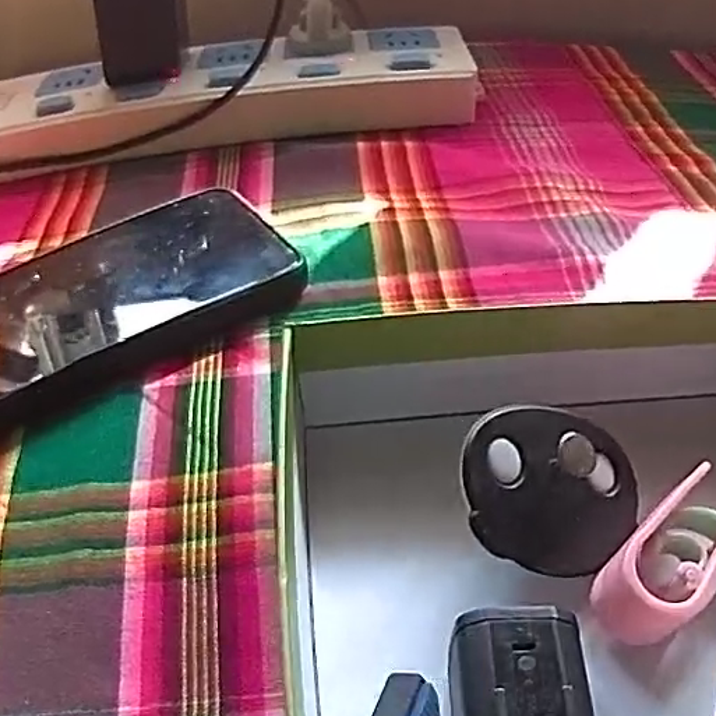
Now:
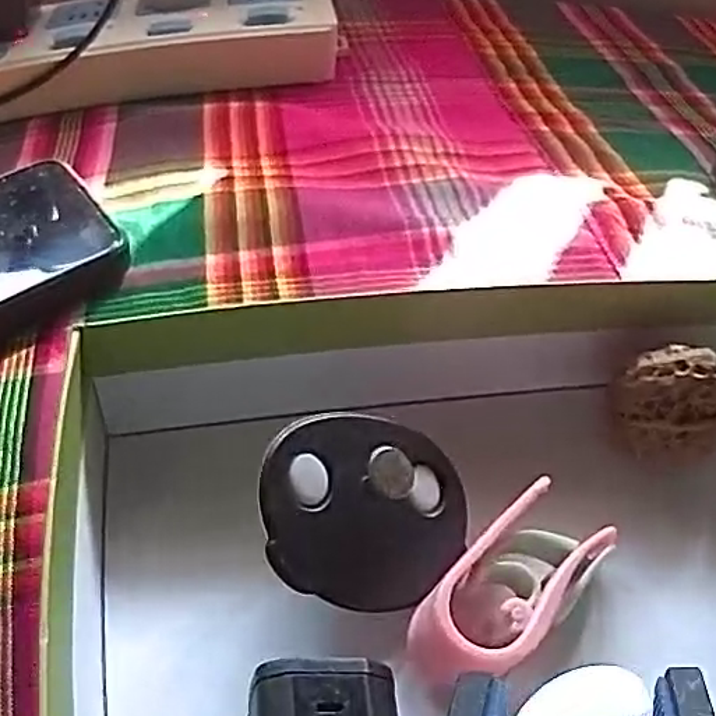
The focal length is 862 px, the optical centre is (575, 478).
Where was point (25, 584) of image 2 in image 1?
[231, 555]
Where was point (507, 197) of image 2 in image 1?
[647, 230]
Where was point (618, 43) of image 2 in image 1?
out of view
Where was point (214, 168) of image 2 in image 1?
[374, 199]
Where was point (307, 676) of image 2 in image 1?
[503, 622]
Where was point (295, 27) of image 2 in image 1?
[437, 72]
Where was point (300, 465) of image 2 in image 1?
[497, 449]
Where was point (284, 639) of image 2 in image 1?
[479, 595]
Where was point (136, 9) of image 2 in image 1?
[284, 52]
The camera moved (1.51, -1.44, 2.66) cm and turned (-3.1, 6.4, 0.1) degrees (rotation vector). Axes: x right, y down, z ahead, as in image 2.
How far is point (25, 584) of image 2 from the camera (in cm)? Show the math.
In image 1: (231, 555)
Lens distortion: too large to triangulate
Estimated depth ≈ 15.9 cm
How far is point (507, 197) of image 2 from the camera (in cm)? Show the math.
In image 1: (647, 230)
Lens distortion: too large to triangulate
Estimated depth ≈ 28.5 cm
